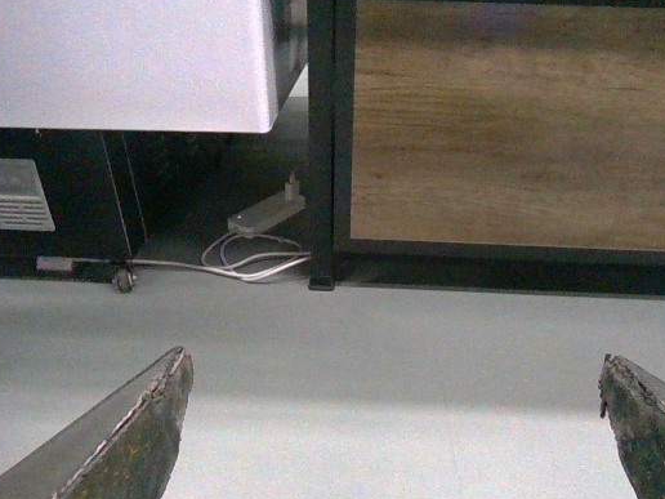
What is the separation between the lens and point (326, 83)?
806 mm

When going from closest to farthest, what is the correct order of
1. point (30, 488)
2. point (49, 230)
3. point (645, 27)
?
1. point (30, 488)
2. point (645, 27)
3. point (49, 230)

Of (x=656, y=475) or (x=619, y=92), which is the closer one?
(x=656, y=475)

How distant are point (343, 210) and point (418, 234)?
0.141 metres

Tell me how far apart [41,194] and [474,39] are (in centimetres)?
79.7

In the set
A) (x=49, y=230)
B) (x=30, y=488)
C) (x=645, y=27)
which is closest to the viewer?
(x=30, y=488)

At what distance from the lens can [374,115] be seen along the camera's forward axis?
822 millimetres

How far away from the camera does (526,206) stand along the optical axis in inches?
34.48

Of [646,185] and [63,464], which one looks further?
[646,185]

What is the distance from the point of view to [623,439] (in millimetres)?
90

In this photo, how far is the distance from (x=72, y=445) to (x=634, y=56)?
88.3 centimetres

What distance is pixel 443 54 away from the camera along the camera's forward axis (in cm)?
76.3

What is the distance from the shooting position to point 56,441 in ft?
0.242

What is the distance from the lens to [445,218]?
90.1 centimetres

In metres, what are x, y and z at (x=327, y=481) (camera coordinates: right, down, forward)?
(-0.006, 0.309, 0.675)

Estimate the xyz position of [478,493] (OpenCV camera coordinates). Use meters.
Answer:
(0.191, 0.319, 0.656)

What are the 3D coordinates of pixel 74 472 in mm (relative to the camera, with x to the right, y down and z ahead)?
(-34, 29, 67)

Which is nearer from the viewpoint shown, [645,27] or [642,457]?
[642,457]

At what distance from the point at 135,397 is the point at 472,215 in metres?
0.861

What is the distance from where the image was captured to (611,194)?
853mm

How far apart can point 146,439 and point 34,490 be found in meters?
0.017

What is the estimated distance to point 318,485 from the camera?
670mm

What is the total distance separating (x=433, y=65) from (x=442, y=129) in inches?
4.02
